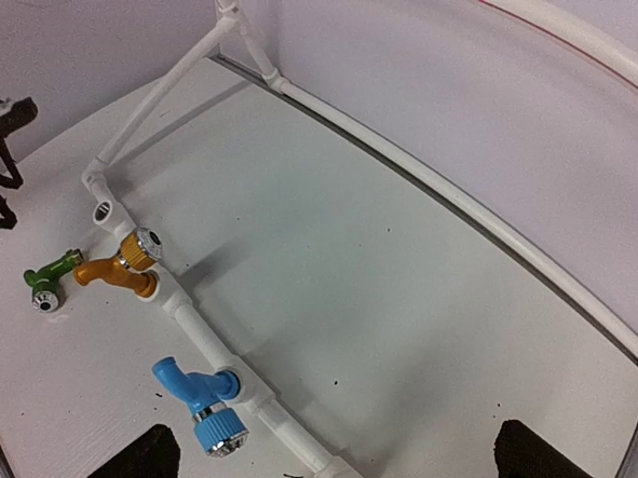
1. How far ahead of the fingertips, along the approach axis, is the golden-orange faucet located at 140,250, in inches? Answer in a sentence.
For the fingertips to be even with the golden-orange faucet located at 140,250, the arm must advance 8.6 in.
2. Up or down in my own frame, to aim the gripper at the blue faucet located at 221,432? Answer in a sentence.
For pointing at the blue faucet located at 221,432, the required vertical shift in the tool frame is down.
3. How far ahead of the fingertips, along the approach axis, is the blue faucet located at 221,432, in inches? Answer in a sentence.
For the fingertips to be even with the blue faucet located at 221,432, the arm must advance 4.0 in.
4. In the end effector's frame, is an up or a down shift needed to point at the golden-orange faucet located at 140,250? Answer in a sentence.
In the tool frame, pointing straight at the golden-orange faucet located at 140,250 requires the gripper to move down.
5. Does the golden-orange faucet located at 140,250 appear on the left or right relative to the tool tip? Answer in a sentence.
To line up with the golden-orange faucet located at 140,250, the gripper must shift left.
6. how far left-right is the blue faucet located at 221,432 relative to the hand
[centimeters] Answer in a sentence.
Relative to the jaws, the side-to-side position of the blue faucet located at 221,432 is 8.7 cm to the left.
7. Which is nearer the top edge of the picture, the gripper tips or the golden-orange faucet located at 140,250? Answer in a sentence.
The golden-orange faucet located at 140,250 is closer to the top edge than the gripper tips.
